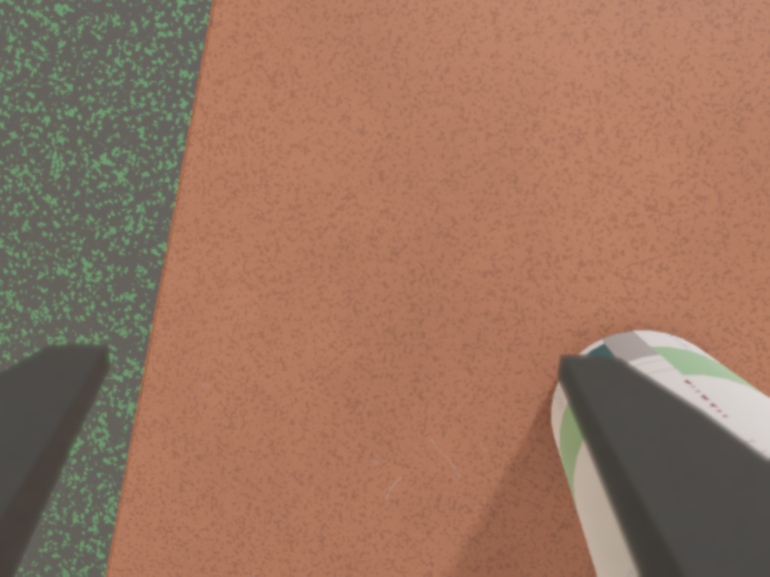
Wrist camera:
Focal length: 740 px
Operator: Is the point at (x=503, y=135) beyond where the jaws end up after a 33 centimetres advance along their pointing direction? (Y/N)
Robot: N
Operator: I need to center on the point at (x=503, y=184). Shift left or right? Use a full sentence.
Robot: Relative to my fingers, the point at (x=503, y=184) is on my right.
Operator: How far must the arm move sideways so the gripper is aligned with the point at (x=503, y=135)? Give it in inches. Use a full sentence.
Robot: The lateral offset of the point at (x=503, y=135) from the gripper fingertips is 2.0 inches to the right.
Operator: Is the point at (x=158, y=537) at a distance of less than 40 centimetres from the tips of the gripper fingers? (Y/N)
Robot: Y
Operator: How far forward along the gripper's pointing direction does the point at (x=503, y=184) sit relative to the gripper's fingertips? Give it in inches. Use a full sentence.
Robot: Measured along the approach axis, the fingertips are short of the point at (x=503, y=184) by 5.2 inches.
